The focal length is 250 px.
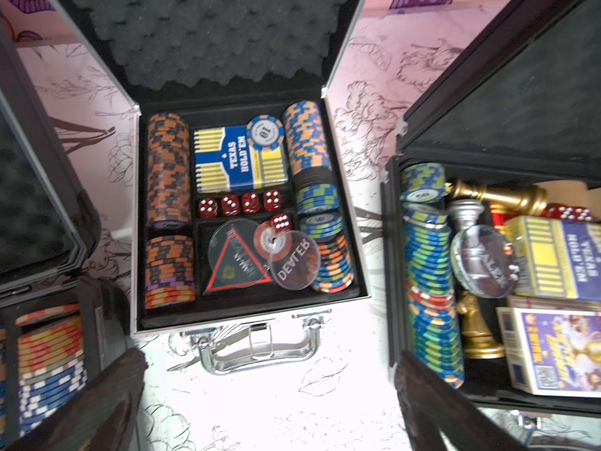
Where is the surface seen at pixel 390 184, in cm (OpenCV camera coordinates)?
(8.9, -3.9, 26.8)

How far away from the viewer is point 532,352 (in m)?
0.23

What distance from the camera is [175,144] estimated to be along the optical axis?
224mm

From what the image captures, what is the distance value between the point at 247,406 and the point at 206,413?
3.5cm

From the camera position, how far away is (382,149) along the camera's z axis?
308 mm

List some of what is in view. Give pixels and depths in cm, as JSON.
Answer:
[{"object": "handle", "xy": [256, 352], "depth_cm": 22.8}]

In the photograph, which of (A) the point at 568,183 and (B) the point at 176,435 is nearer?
(B) the point at 176,435

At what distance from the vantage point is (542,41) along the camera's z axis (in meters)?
0.16

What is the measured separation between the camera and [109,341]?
17.4 centimetres

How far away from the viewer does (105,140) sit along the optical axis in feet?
0.83

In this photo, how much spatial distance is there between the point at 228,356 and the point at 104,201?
0.19m

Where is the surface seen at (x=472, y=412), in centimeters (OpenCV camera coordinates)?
(4.3, 4.4, 7.1)

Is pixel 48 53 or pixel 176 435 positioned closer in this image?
pixel 176 435

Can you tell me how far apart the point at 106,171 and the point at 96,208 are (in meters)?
0.04

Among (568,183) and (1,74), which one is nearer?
(1,74)

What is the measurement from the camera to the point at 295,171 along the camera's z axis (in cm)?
24.6

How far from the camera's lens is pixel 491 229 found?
0.840 feet

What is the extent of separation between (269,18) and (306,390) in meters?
0.29
